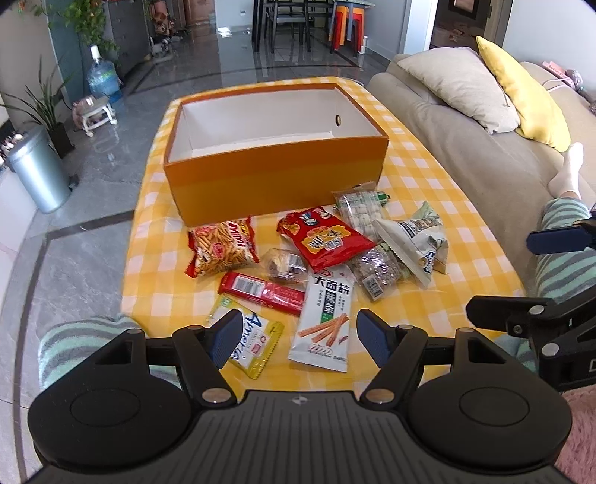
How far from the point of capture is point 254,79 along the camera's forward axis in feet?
5.917

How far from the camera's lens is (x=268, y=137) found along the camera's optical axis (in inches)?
20.14

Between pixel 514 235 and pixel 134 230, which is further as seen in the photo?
pixel 514 235

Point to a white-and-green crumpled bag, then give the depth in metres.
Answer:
(414, 242), 0.305 metres

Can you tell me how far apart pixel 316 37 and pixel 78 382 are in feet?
13.374

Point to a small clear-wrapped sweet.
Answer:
[285, 263]

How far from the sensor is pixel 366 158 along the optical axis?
0.355 m

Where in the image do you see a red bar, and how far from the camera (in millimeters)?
(261, 292), 304 millimeters

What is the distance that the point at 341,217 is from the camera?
0.393 meters

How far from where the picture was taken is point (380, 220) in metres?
0.326

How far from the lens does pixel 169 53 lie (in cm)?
264.8

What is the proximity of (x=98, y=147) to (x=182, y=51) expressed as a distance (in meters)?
2.372

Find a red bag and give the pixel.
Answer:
[324, 238]

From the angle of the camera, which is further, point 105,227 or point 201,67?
point 201,67

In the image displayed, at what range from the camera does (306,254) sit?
12.26 inches

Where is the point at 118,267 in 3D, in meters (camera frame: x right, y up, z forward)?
(-0.603, -0.062, 0.781)

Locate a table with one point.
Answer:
(440, 298)

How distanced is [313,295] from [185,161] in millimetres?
212

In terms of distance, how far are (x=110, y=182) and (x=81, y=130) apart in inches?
38.63

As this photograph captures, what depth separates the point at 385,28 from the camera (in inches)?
75.67

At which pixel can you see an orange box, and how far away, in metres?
[276, 175], 0.344 metres

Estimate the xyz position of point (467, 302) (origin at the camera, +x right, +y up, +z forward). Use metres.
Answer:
(0.222, -0.071, 0.317)
